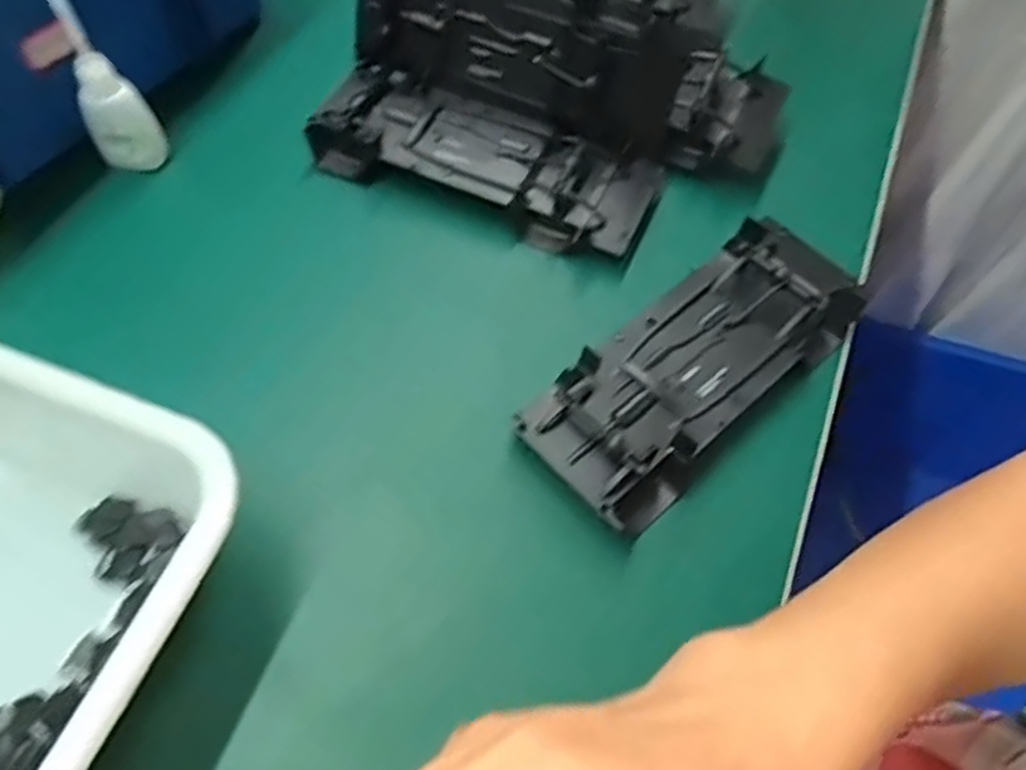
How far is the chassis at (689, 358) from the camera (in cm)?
36.3
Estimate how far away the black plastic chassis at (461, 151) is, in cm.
42.5
